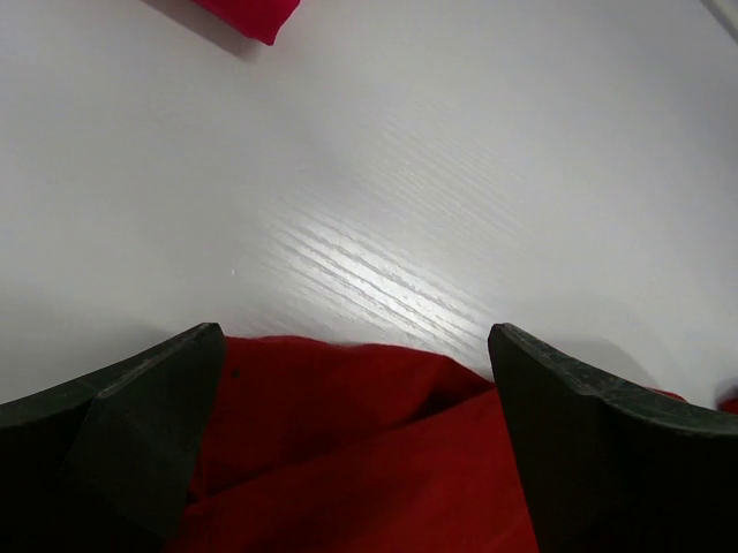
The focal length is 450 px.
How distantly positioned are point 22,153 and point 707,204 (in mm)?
404

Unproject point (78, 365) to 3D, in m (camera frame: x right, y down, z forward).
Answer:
(-0.112, 0.032, 0.171)

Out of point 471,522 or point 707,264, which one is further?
point 707,264

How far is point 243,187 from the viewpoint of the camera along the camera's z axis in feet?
0.646

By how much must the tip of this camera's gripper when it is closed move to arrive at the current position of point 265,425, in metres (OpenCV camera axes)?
(-0.036, 0.040, 0.027)

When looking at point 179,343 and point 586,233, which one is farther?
point 586,233

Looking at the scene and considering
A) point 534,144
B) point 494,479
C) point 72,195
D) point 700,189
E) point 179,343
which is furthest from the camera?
point 700,189

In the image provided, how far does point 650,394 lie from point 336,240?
0.495 ft

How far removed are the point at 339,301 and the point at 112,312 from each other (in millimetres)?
94

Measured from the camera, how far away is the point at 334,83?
0.215m

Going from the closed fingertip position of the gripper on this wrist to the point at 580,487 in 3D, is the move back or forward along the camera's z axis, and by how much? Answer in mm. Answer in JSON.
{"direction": "back", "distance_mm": 62}

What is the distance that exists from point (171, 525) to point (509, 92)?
0.256m

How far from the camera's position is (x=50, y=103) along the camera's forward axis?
17.0cm

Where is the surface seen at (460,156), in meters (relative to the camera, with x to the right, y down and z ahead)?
(0.047, -0.068, 0.241)

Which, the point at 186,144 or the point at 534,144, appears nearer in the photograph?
the point at 186,144

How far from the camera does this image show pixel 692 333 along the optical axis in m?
0.312

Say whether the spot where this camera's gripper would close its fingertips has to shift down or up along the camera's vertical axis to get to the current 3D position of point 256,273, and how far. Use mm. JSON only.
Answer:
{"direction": "up", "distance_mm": 20}

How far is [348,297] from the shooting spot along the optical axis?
214mm

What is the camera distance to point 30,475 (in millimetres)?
67

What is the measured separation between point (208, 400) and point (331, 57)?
166 millimetres

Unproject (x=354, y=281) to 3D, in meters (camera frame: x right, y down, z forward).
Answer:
(-0.008, -0.001, 0.215)

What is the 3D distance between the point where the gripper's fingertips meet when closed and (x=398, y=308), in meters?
0.077

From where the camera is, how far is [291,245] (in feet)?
0.669

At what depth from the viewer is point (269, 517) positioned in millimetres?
165

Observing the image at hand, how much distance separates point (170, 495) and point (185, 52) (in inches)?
6.78

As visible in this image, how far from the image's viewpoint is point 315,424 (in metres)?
0.183

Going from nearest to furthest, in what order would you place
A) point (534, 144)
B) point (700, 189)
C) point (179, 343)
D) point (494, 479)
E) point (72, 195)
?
point (179, 343)
point (72, 195)
point (494, 479)
point (534, 144)
point (700, 189)
